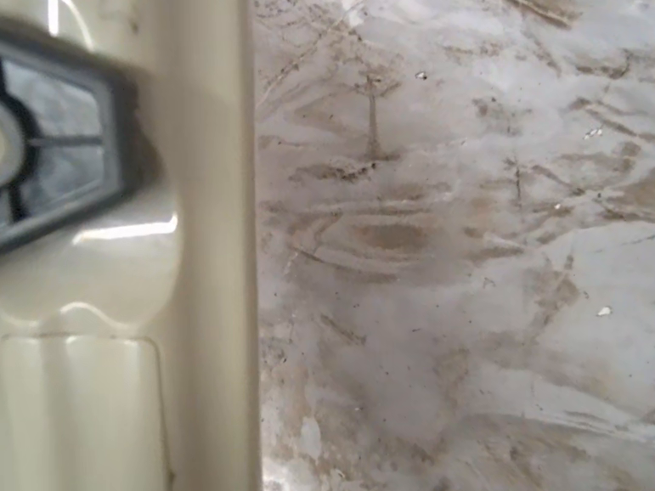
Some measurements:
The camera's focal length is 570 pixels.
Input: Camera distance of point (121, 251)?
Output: 8.1 centimetres
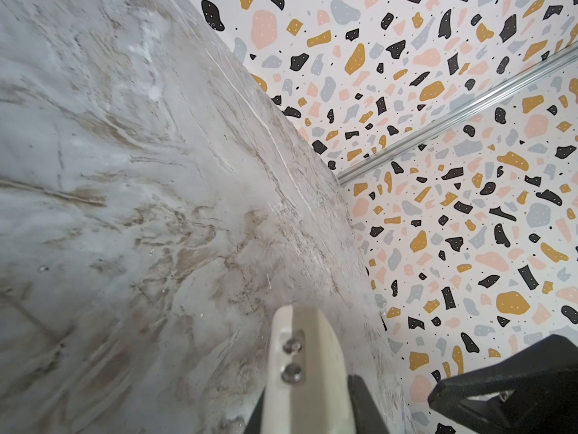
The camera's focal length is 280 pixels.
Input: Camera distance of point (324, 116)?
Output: 73.4 centimetres
